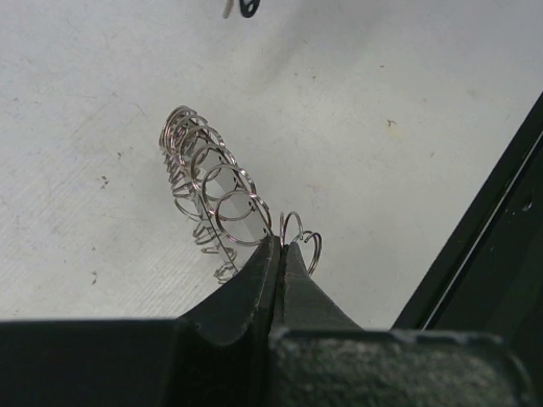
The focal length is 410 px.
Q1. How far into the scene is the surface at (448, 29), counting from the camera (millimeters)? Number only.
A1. 421

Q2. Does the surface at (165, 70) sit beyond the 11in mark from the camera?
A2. yep

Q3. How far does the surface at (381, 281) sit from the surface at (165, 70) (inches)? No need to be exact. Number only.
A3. 11

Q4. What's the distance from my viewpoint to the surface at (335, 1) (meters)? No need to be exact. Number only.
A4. 0.42

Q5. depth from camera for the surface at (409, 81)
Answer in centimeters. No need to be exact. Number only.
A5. 40

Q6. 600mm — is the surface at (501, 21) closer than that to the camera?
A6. yep

